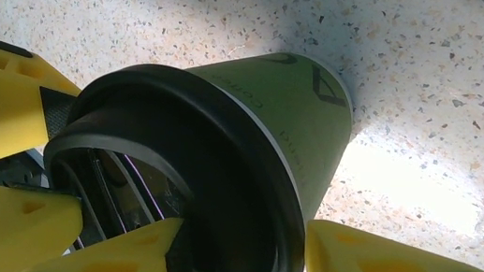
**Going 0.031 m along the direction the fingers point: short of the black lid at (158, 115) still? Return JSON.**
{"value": false}

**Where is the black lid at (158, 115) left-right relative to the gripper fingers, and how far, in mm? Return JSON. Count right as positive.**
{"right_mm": -22}

